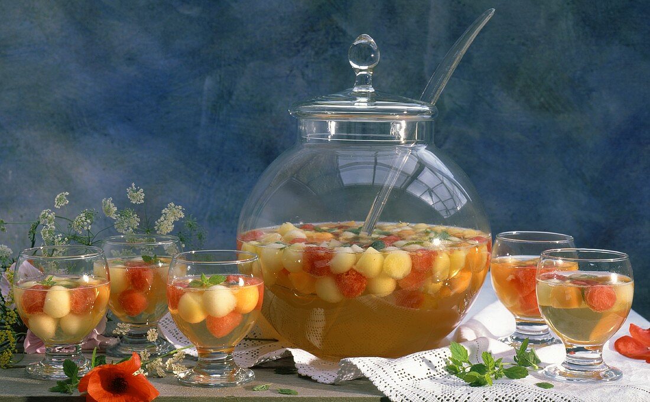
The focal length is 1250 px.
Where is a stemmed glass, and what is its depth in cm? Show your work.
Pixel: (60, 301)
Opposite edges: (55, 379), (64, 245)
Size in pixels = √((64 - 55)² + (379 - 245)²) = 134 px
Physical size ≈ 11.5 cm
Distance = focal length · physical size / size in pixels = 1250 · 11.5 / 134 = 107.3 cm
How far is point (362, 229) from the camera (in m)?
1.10
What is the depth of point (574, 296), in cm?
104.9
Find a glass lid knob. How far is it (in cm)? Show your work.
Pixel: (363, 64)
Opposite edges: (363, 97), (364, 33)
Size in pixels = √((364 - 363)² + (97 - 33)²) = 64 px
Physical size ≈ 5.9 cm
Distance = focal length · physical size / size in pixels = 1250 · 5.9 / 64 = 115.2 cm
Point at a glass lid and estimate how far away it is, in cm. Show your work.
Pixel: (363, 95)
Opposite edges: (294, 104), (435, 106)
Size in pixels = √((435 - 294)² + (106 - 104)²) = 141 px
Physical size ≈ 12.8 cm
Distance = focal length · physical size / size in pixels = 1250 · 12.8 / 141 = 113.5 cm
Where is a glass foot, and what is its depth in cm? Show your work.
Pixel: (582, 373)
Opposite edges: (541, 372), (622, 374)
Size in pixels = √((622 - 541)² + (374 - 372)²) = 81 px
Physical size ≈ 6.9 cm
Distance = focal length · physical size / size in pixels = 1250 · 6.9 / 81 = 106.5 cm
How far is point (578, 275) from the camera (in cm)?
106.2
